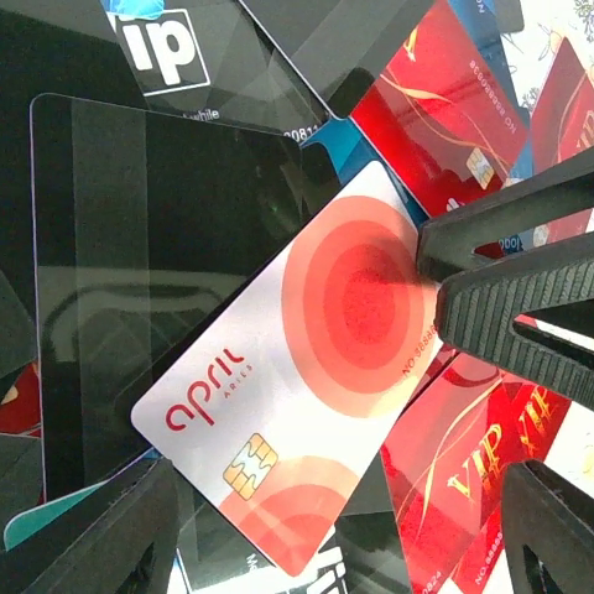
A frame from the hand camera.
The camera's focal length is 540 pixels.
Split the photo with one vertical cut so the glossy black card at (338, 37) and the red card at (436, 118) land in different parts: is the glossy black card at (338, 37) in the right or left part? left
Where would you grab the red card at (436, 118), its left or right side, to pull it in toward the middle of the image? left
